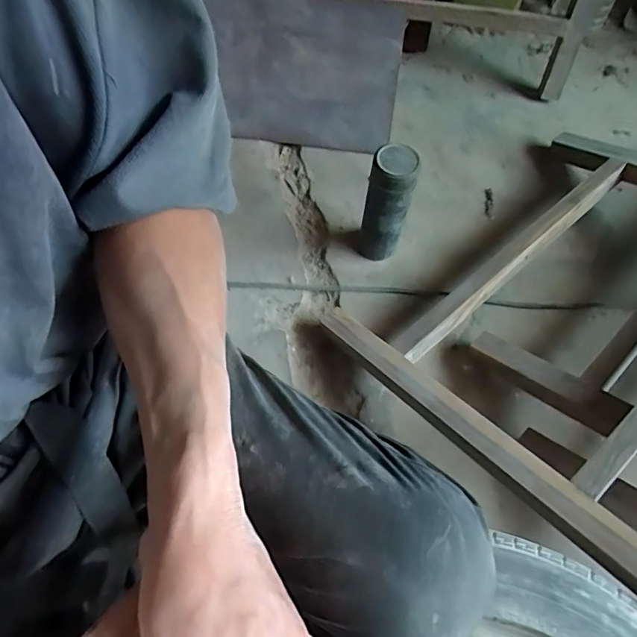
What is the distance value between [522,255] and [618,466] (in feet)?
1.200

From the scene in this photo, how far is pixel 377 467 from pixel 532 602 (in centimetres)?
30.4

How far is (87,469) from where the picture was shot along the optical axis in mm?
346

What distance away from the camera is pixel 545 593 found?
45.7 centimetres

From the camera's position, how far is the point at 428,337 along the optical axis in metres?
0.719

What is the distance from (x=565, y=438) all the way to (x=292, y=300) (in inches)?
19.27

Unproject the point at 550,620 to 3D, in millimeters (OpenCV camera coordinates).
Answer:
(217, 283, 451)

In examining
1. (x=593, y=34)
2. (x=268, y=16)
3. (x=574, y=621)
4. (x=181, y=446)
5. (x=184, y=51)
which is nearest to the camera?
(x=181, y=446)

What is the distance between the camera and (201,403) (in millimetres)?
238

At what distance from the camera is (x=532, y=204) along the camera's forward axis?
0.918 m

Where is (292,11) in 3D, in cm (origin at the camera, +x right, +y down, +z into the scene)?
(-5.5, -63.5, 99.4)

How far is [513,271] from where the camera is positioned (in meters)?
0.814

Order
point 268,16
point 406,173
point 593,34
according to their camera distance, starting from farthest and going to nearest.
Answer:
1. point 593,34
2. point 268,16
3. point 406,173

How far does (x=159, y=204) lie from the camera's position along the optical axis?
28.3cm

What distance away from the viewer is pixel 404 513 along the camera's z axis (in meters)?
0.255

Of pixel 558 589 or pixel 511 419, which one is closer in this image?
pixel 558 589

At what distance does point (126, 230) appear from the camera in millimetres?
286

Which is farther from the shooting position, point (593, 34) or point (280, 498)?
point (593, 34)

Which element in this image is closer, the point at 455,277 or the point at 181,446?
the point at 181,446

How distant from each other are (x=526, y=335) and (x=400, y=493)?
650 millimetres

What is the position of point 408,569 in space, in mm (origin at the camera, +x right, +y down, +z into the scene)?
(45, 127, 242)

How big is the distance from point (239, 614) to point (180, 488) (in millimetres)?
57

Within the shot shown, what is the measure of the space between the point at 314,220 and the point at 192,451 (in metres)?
0.723
